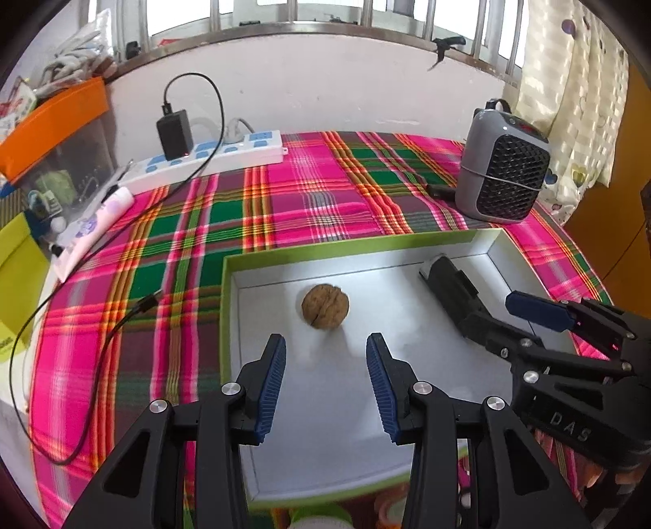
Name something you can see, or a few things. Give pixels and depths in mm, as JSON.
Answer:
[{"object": "walnut", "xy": [325, 306], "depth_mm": 149}]

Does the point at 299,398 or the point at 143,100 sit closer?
the point at 299,398

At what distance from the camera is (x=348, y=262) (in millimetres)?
181

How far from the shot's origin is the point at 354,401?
133 millimetres

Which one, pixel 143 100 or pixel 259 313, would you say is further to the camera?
pixel 143 100

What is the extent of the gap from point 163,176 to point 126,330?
0.22m

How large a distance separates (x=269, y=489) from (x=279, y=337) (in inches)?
3.52

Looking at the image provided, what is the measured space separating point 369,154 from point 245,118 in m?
0.25

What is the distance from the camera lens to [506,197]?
0.688ft

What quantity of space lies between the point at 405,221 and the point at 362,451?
0.671ft

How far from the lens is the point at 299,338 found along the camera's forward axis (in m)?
0.16

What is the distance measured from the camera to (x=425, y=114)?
0.44 m

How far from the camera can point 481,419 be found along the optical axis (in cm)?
6.0

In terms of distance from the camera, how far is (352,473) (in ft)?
0.35

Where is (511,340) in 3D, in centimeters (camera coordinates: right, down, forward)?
(9.7, 3.3, 10.1)

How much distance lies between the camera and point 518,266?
174 millimetres

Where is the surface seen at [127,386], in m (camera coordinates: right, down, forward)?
(-0.140, 0.078, 0.123)

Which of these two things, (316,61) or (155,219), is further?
(316,61)
